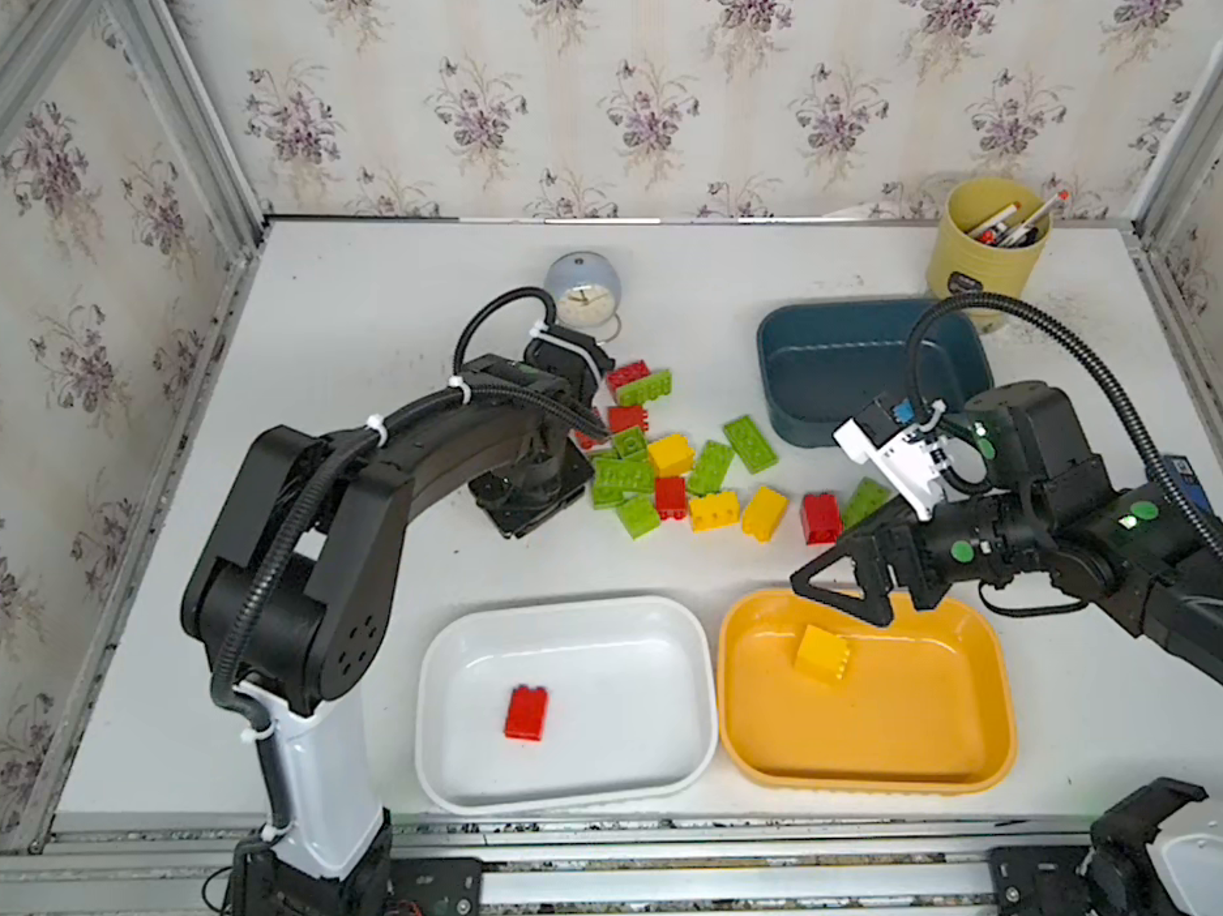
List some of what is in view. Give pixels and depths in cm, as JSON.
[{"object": "yellow pen cup", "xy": [991, 231], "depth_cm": 109.8}]
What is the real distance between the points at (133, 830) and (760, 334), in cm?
73.1
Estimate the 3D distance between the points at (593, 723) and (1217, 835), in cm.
47.5
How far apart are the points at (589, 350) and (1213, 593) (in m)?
0.490
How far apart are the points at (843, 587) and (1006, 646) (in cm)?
15.6
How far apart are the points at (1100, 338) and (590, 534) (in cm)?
64.5
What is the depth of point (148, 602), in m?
0.924
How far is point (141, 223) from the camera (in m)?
1.047
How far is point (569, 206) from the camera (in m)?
1.266
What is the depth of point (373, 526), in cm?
50.2
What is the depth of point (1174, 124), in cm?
119.1
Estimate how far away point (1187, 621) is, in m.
0.529
